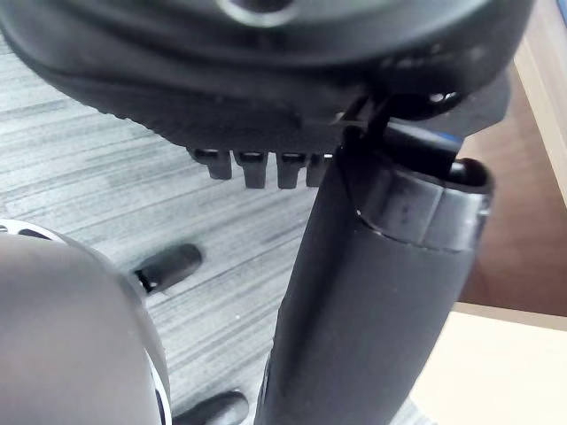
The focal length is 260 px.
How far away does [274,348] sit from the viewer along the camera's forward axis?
66 millimetres

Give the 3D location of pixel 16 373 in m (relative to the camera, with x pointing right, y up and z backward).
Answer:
(-0.095, -0.050, -0.088)

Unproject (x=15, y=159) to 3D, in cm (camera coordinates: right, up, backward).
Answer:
(-49.1, 11.8, -46.2)

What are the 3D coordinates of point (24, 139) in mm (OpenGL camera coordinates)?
(-483, 156, -470)

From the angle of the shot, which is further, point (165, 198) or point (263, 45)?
point (165, 198)

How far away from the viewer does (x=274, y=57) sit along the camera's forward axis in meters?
0.038

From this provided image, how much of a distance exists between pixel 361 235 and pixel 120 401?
5.19 inches

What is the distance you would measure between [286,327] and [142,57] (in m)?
0.055

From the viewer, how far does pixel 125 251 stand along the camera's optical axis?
1.675 ft

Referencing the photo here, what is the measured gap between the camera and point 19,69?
0.476 m

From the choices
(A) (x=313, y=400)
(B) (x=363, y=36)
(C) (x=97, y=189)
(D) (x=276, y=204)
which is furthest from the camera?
(D) (x=276, y=204)

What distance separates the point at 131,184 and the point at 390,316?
59.4 centimetres

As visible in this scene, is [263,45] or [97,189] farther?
[97,189]

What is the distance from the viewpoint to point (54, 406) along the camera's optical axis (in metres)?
0.090

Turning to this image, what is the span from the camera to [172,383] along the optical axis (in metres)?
0.520

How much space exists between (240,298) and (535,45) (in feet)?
1.977

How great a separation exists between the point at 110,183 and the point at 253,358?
461mm

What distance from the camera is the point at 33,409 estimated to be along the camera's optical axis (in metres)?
0.084

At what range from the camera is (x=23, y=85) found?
47.6 cm

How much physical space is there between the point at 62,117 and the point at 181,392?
1.877 feet

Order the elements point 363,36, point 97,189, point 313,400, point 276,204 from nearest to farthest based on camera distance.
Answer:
point 363,36 → point 313,400 → point 97,189 → point 276,204

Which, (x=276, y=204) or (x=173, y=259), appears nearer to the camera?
(x=173, y=259)

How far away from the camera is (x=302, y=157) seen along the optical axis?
108 millimetres
